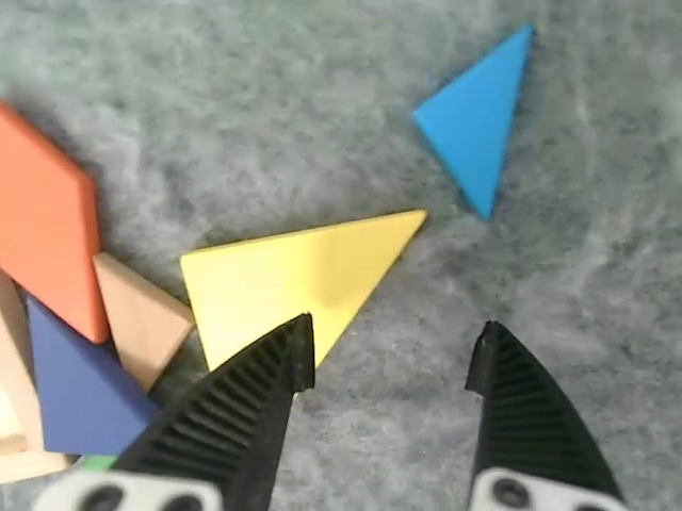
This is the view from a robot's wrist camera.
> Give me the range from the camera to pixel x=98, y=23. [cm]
13.4 cm
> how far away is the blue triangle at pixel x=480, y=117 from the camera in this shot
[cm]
12.3 cm
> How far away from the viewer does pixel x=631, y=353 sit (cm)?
13.8 cm
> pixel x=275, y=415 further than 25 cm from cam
nope
